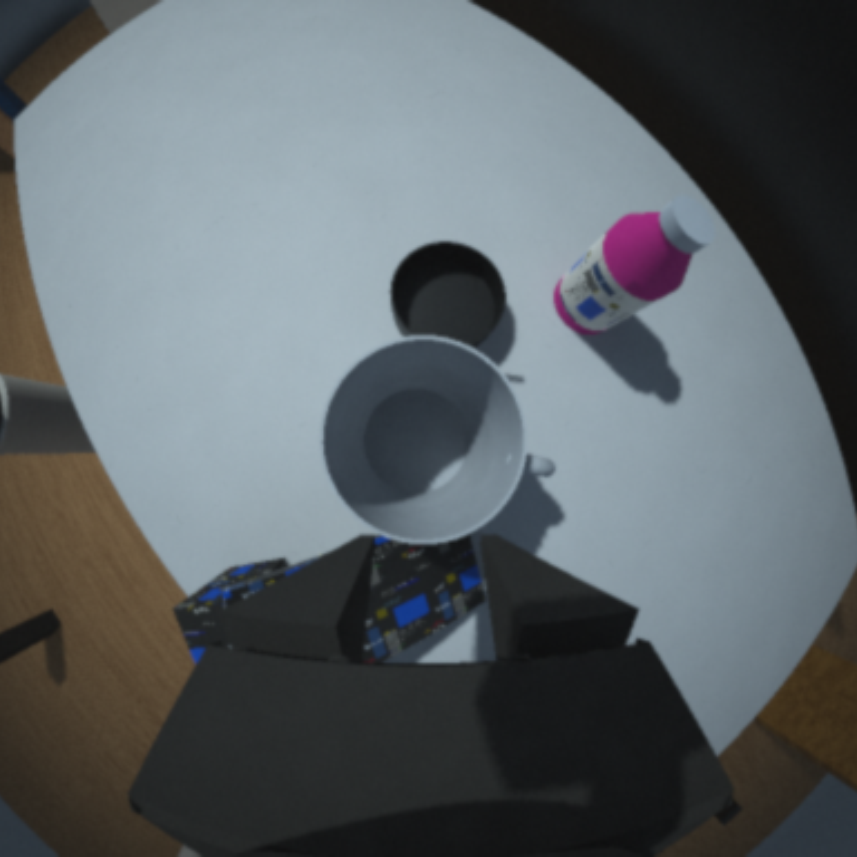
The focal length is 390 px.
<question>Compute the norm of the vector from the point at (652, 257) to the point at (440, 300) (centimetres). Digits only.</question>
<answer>16</answer>
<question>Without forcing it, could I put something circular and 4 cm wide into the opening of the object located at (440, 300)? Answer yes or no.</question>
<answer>Yes</answer>
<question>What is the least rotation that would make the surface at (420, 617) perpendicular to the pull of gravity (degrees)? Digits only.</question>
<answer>34</answer>
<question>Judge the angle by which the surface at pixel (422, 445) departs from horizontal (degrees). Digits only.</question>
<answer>0</answer>
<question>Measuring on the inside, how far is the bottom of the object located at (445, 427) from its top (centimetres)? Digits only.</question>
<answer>11</answer>
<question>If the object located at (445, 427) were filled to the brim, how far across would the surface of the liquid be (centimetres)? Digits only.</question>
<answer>9</answer>
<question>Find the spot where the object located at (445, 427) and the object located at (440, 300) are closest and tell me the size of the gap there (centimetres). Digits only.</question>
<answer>2</answer>
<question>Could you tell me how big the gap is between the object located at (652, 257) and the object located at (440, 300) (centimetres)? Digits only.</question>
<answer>5</answer>
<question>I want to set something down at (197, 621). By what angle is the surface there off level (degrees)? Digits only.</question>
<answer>0</answer>
